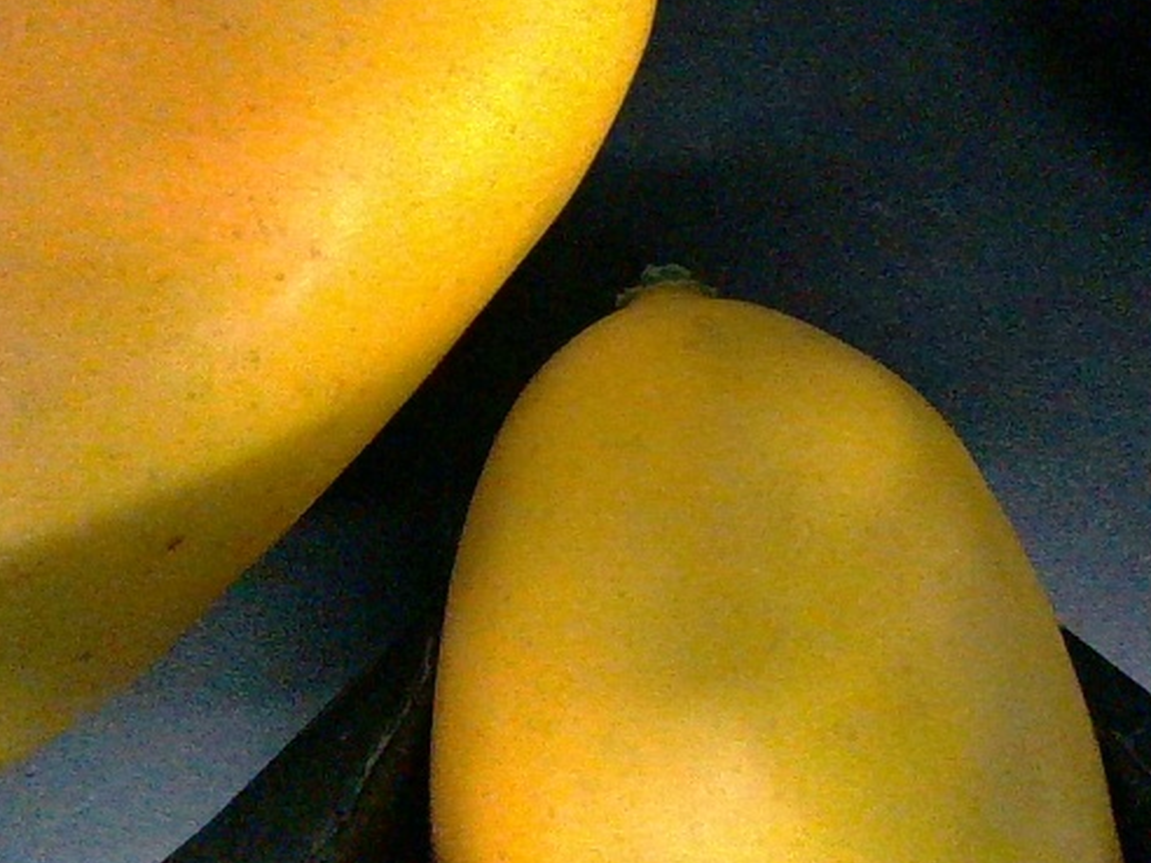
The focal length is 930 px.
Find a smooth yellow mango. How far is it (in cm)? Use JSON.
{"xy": [766, 644], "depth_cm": 6.5}
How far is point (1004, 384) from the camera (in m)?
0.117
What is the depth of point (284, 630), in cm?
10.7
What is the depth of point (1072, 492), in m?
0.119
